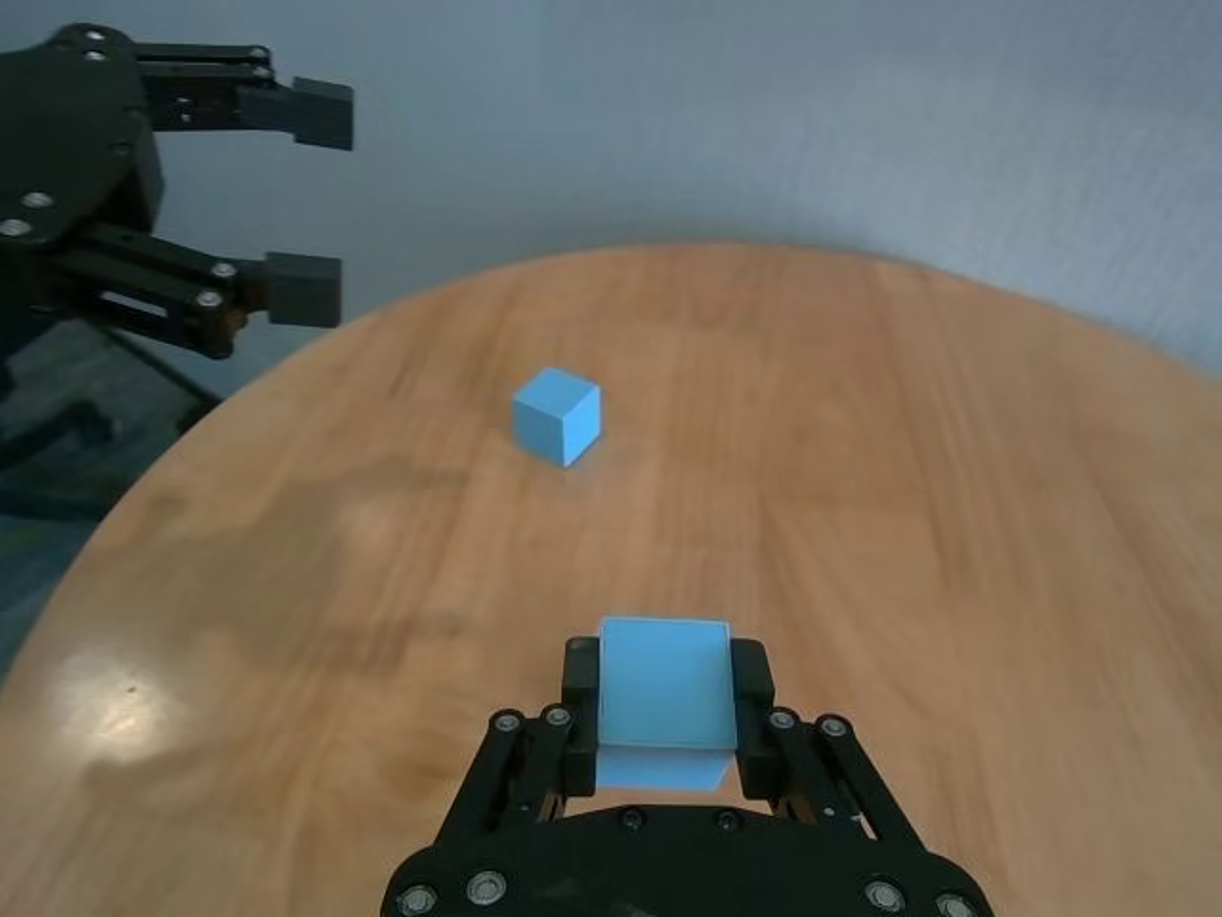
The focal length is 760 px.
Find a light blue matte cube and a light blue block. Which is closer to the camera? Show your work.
Light blue matte cube: pixel (558, 405), depth ≈ 34.1 cm
Light blue block: pixel (669, 736), depth ≈ 14.8 cm
Depths: 14.8 < 34.1
Answer: light blue block
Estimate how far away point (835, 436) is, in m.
0.375
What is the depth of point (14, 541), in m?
1.270
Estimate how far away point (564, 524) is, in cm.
33.0
